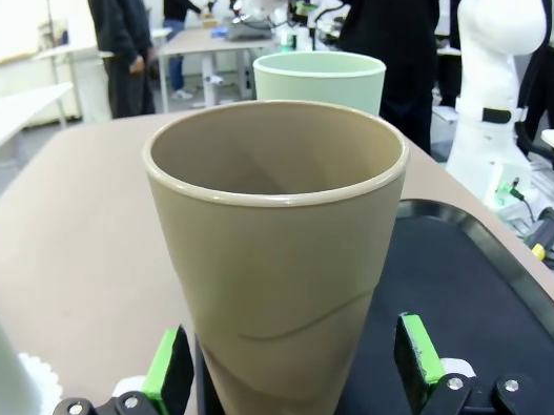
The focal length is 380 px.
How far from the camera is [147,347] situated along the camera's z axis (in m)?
0.24

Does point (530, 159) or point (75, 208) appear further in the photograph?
point (530, 159)

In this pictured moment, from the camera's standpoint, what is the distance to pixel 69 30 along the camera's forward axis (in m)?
2.86

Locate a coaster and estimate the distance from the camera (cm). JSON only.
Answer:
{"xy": [40, 384], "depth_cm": 20.2}

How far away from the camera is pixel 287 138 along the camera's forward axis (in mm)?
161

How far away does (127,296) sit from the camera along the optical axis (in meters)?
0.28

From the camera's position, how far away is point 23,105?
3.077ft

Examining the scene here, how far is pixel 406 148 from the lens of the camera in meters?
0.11

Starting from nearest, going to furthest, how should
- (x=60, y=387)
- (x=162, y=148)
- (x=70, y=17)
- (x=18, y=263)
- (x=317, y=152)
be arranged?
(x=162, y=148)
(x=317, y=152)
(x=60, y=387)
(x=18, y=263)
(x=70, y=17)

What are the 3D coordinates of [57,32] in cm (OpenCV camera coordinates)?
(-229.3, -184.1, 326.4)

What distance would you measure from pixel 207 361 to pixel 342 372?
0.186ft

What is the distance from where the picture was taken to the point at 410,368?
0.11 meters

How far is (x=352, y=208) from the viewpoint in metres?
0.09

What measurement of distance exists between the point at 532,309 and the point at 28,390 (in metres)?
0.36

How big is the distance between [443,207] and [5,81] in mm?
4205

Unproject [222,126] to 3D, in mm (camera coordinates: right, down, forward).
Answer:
(-22, -33, 153)

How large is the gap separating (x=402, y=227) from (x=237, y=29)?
1.77m

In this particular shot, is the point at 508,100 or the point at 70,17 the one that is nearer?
the point at 508,100
